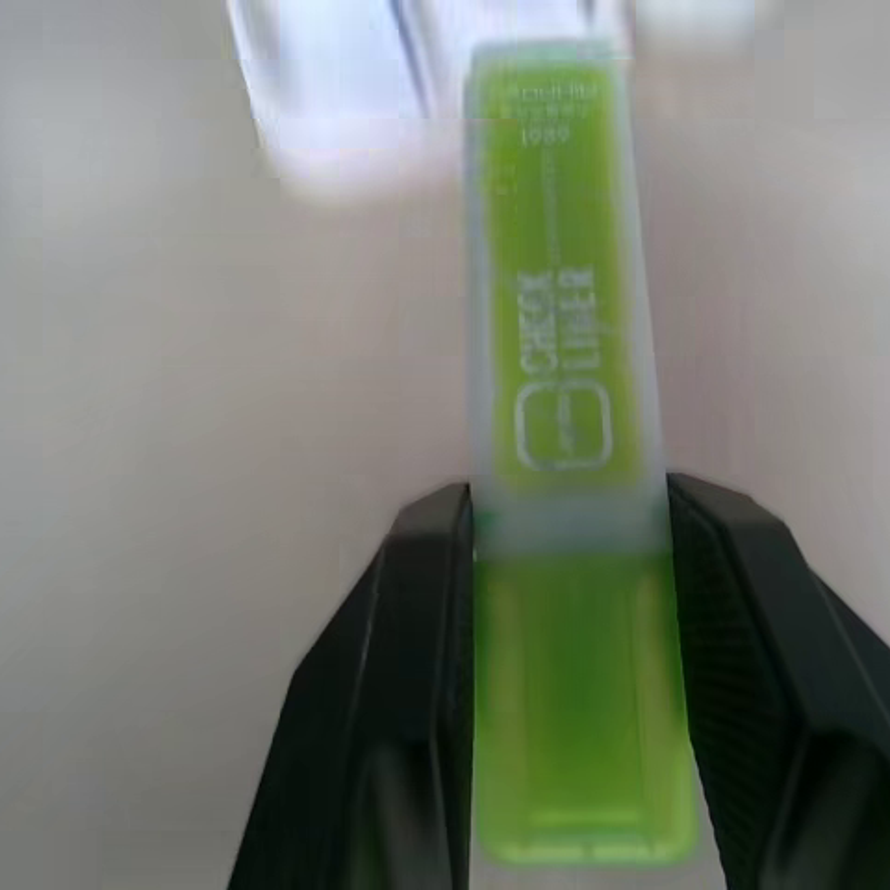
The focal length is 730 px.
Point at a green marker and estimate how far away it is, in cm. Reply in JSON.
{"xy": [584, 761], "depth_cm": 8.1}
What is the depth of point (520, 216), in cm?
9.9
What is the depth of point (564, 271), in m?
0.095
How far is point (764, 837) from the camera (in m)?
0.063
